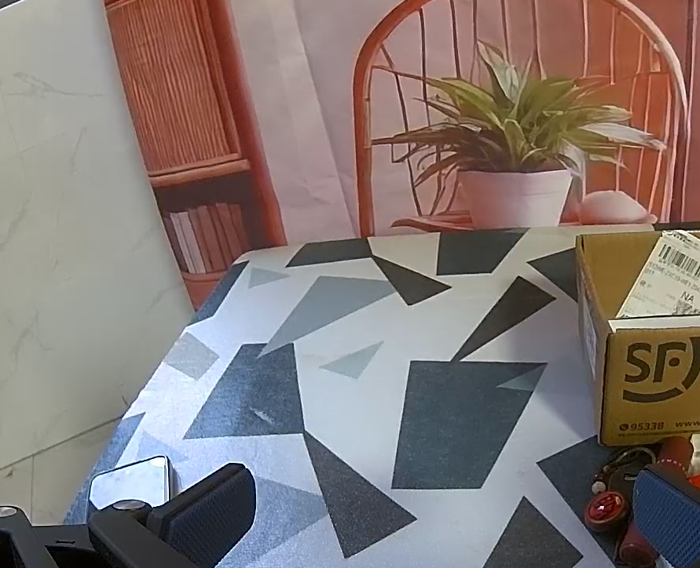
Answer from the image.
the depth at point (291, 433)? I need it in inches. Reply in plain English. -> I'd say 18.6 inches.
the depth at point (214, 293)? I need it in inches. Reply in plain English. -> I'd say 28.5 inches.
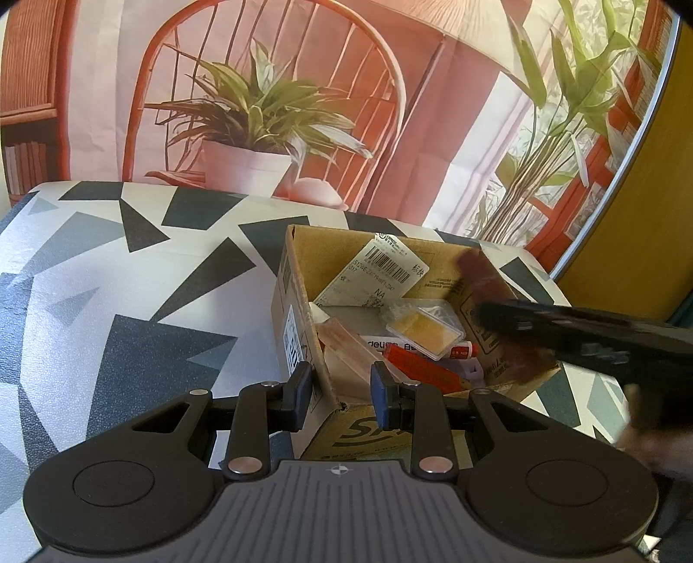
the depth at point (591, 126)? I need it in inches. Reply in plain English. -> I'd say 16.8 inches.
the depth at point (167, 252)? I need it in inches. Reply in plain English. -> I'd say 13.0 inches.
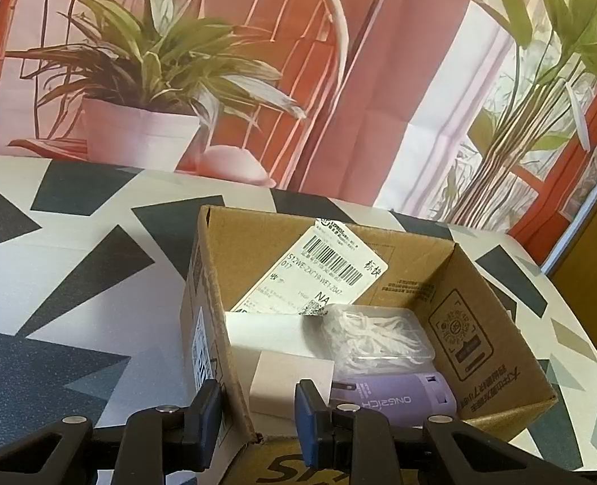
the depth at point (456, 117)? I need it in inches. Reply in plain English. -> I'd say 21.1 inches.
the depth at point (170, 360)? I need it in inches. Reply in plain English. -> I'd say 10.7 inches.
